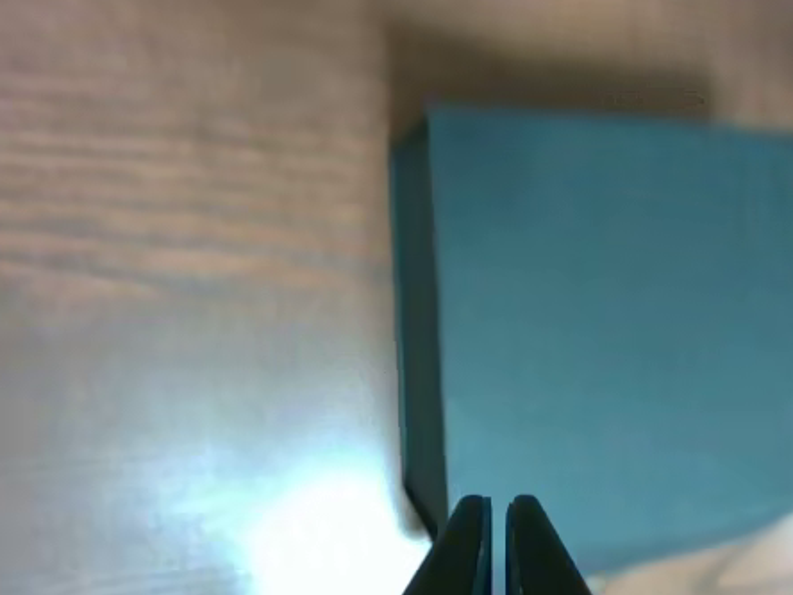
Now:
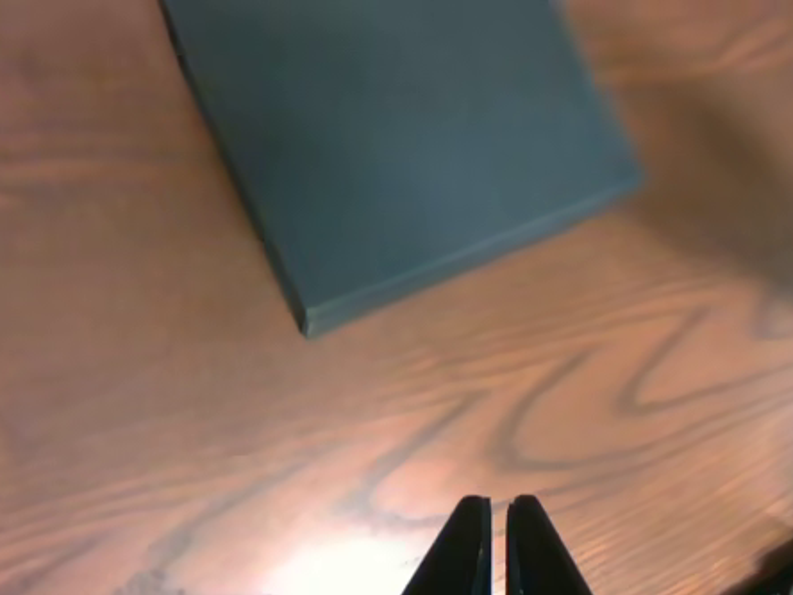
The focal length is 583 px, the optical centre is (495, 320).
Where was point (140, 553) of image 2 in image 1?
out of view
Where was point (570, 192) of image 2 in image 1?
[764, 446]
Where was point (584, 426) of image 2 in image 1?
out of view
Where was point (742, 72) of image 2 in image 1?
out of view
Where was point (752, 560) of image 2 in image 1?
out of view
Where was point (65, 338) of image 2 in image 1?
[184, 455]
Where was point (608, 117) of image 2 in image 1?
out of view
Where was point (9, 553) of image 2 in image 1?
out of view
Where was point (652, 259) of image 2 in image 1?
hidden
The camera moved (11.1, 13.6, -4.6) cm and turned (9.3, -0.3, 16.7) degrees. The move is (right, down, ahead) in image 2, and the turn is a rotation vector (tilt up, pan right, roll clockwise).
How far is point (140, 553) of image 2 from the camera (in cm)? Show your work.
In image 1: out of view, so can't triangulate
Depth ~ 29.9 cm
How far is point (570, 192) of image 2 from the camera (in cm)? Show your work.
In image 1: (764, 446)
Lens distortion: small
With the camera's turn undone = (764, 446) rotated by (-9.3, 0.3, -16.7) degrees = (818, 460)
Shift in y = 460 - 192 = 268 px
Pixels from centre = 460 - 320 = 140 px
Depth = (focal length * move down - pixels from centre * move ahead) / shift = (583 * 13.6 - 140 * (-4.6)) / 268 = (7928.8 - (-644)) / 268 = 8572.8 / 268 = 32.0 cm
